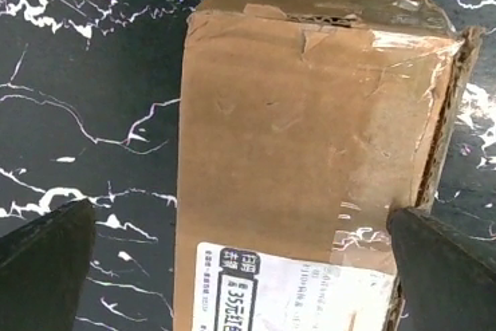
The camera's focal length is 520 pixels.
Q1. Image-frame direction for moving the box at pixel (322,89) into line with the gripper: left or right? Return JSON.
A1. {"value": "left"}

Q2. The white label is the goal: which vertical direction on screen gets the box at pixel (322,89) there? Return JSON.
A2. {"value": "down"}

